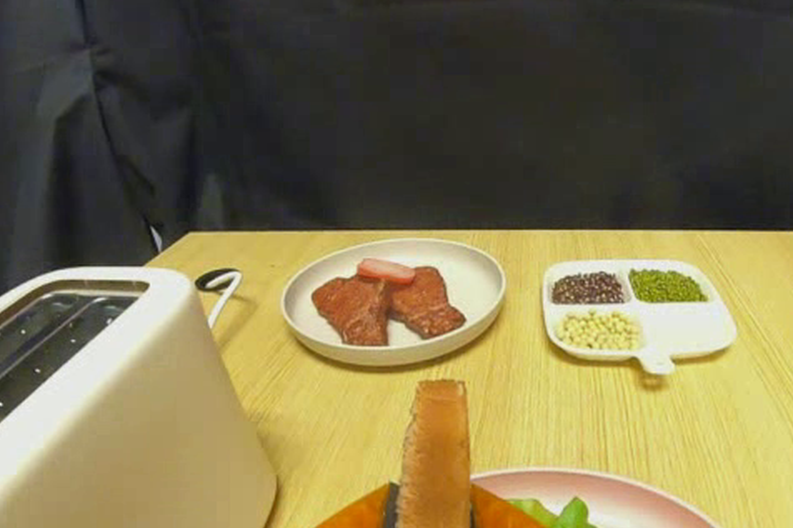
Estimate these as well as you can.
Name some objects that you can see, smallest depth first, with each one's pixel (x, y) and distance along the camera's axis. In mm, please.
1. white divided plate: [672, 330]; 434 mm
2. brown meat piece: [357, 308]; 474 mm
3. brown meat piece: [423, 305]; 493 mm
4. white divided plate: [475, 280]; 552 mm

